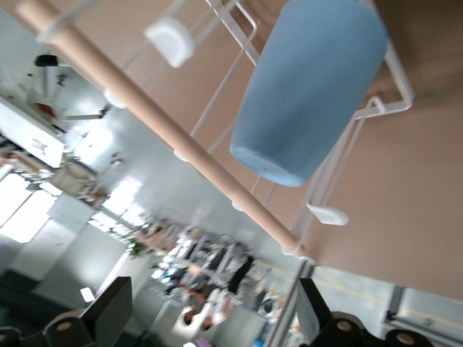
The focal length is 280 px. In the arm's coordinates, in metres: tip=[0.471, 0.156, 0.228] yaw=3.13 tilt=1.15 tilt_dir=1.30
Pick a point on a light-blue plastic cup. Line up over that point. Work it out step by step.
Light-blue plastic cup: pixel (307, 87)
Spot straight below the gripper: (347, 34)
Gap right in the image ≈ -0.003 m
Gap up in the image ≈ 0.045 m (as if seen from straight overhead; perspective puts the point's pixel below the landing spot)
Image right, in the arm's axes = (cos(yaw), sin(yaw)) = (cos(3.13), sin(3.13)) = (-1.000, 0.012)
Image up, in the arm's axes = (-sin(yaw), cos(yaw)) = (-0.012, -1.000)
Move = gap right × image right + gap up × image up = -0.003 × (-1.000, 0.012) + 0.045 × (-0.012, -1.000) = (0.002, -0.045) m
Goal = tip + move = (0.471, 0.156) + (0.002, -0.045) = (0.473, 0.111) m
Distance to move = √(0.002² + (-0.045)²) = 0.045 m
Lined up before the move (within 0.02 m)? 0.045 ≥ 0.02, so no
